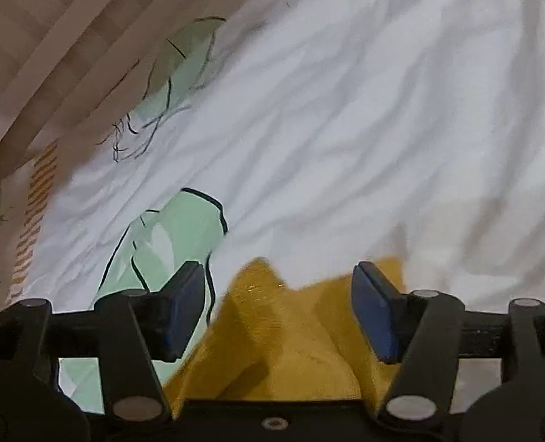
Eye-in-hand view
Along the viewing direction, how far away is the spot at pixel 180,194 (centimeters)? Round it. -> 37 cm
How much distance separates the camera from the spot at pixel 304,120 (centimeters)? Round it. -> 30 cm
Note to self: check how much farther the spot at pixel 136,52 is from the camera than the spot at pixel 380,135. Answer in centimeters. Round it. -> 66 cm
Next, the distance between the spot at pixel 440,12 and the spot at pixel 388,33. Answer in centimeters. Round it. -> 4 cm
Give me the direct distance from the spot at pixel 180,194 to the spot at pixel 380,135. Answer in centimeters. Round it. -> 18 cm
